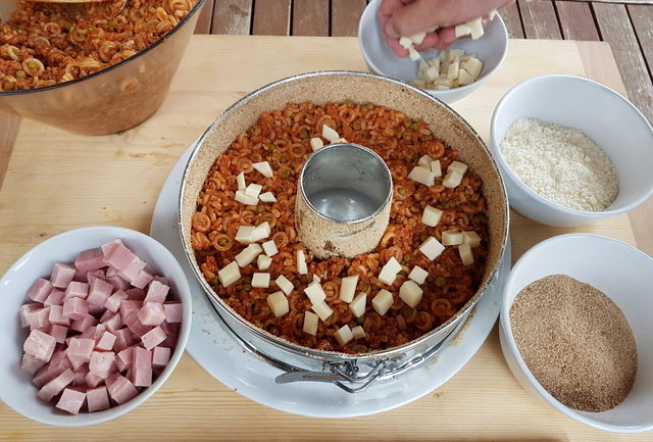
> Depth estimate for the stainless steel pot, please.
The camera depth at the stainless steel pot is 672 mm.
> At what distance from the camera does the grated cheese appear?
By my estimate, the grated cheese is 682 mm from the camera.
> please estimate depth for the tomato sauce pasta at <395, 242>
Along the camera's viewing axis, the tomato sauce pasta at <395, 242> is 627 mm out.
> Report the point-to-point distance between the tomato sauce pasta at <395, 242> and the grated cheese at <560, 164>.
The tomato sauce pasta at <395, 242> and the grated cheese at <560, 164> are 171 mm apart.
